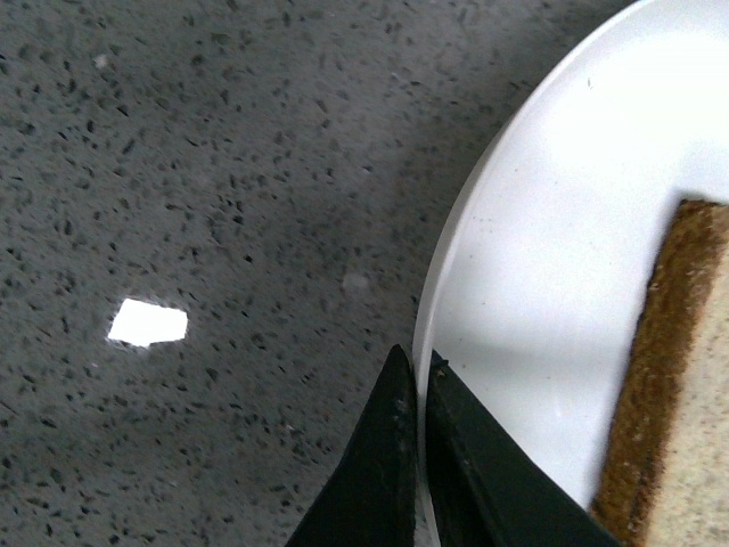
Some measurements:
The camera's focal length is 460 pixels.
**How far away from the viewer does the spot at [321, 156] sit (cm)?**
10.5

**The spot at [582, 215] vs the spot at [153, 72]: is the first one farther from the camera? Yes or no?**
Yes.

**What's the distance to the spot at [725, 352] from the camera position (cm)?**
11.1

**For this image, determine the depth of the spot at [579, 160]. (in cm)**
11.1

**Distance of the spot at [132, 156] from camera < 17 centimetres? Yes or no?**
Yes.

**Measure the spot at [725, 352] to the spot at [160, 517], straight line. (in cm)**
14.1

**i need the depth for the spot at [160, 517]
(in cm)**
10.3

